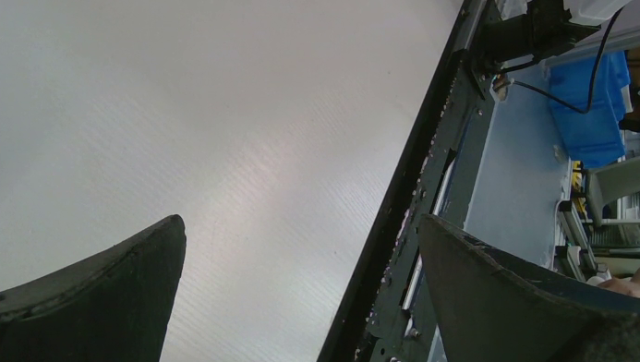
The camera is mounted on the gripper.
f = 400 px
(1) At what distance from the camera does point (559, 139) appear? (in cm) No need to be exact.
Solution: Maybe 96 centimeters.
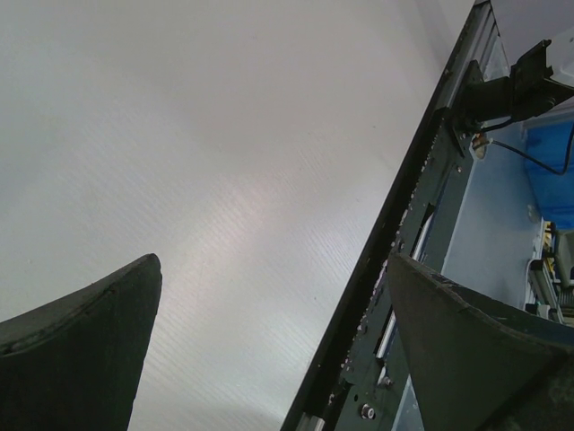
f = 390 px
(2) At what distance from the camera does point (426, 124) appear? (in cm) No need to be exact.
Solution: Maybe 56 centimeters.
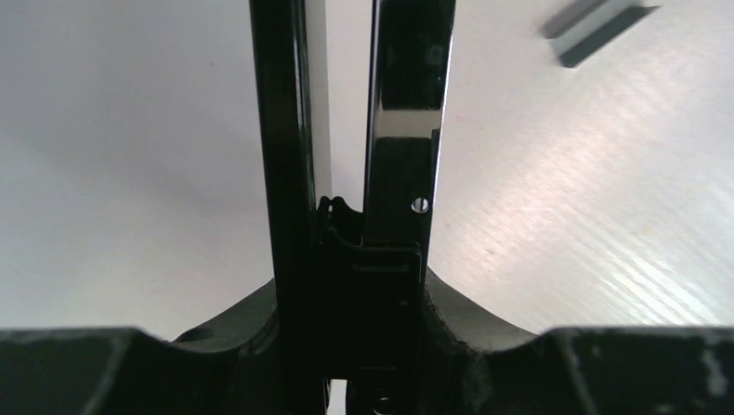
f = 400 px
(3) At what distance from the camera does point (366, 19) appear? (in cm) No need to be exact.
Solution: Maybe 14 centimeters.
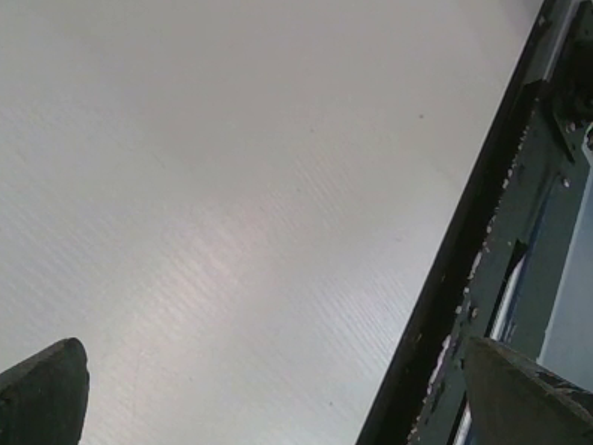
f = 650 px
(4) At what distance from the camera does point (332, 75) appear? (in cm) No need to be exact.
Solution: Maybe 39 centimeters.
